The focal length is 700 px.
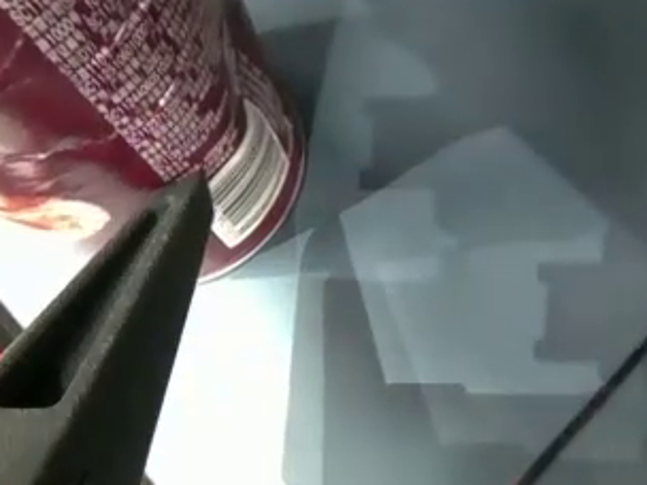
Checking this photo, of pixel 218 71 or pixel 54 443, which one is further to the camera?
pixel 218 71

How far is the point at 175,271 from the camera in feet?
0.35

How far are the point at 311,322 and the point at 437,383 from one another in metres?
0.04

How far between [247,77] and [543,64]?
102 millimetres

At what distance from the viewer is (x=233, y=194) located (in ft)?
0.50

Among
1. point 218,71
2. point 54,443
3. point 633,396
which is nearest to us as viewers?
point 54,443

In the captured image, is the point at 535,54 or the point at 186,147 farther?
the point at 535,54

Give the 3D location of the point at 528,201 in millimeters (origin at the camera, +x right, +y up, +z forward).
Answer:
(58, 12, 188)

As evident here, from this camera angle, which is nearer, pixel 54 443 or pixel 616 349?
pixel 54 443

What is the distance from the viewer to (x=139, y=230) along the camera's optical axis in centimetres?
10.6

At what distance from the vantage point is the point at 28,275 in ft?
0.64

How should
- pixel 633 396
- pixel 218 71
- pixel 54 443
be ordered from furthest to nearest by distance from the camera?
pixel 633 396
pixel 218 71
pixel 54 443

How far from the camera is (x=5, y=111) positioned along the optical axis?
96 millimetres

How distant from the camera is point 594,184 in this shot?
7.34 inches

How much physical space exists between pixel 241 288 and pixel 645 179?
117mm

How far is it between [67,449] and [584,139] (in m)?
0.16

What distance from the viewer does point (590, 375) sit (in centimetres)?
17.5

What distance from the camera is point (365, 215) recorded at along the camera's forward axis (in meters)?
0.19

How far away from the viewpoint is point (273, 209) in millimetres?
178

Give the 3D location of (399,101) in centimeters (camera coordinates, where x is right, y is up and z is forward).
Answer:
(2.2, 4.1, 20.0)

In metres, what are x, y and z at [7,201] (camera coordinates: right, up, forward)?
(-0.051, 0.007, 0.124)
